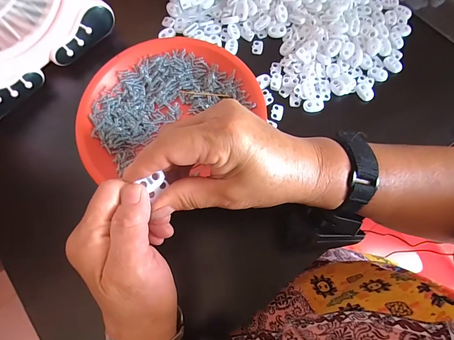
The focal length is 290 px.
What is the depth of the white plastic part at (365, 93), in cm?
33.3
